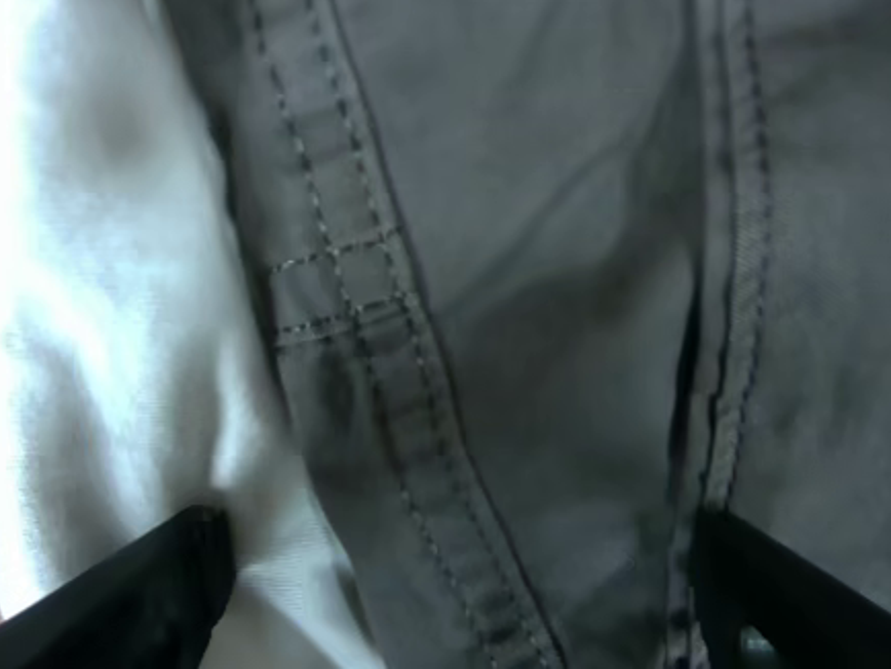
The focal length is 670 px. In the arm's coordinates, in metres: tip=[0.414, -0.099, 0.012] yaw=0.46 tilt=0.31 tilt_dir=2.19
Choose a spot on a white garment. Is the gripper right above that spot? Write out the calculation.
White garment: at (11, 146)
Spot straight below the gripper: (461, 512)
Offset right in the image ≈ -0.063 m
Offset up in the image ≈ 0.056 m
Image right, in the arm's axes = (cos(yaw), sin(yaw)) = (cos(0.46), sin(0.46)) = (0.896, 0.444)
Image up, in the arm's axes = (-sin(yaw), cos(yaw)) = (-0.444, 0.896)
Move = offset right × image right + offset up × image up = -0.063 × (0.896, 0.444) + 0.056 × (-0.444, 0.896) = (-0.081, 0.022) m
New position = tip + move = (0.414, -0.099) + (-0.081, 0.022) = (0.333, -0.077) m
Distance to move = √((-0.081)² + 0.022²) = 0.084 m
Lined up (within 0.02 m)? 0.084 ≥ 0.02, so no
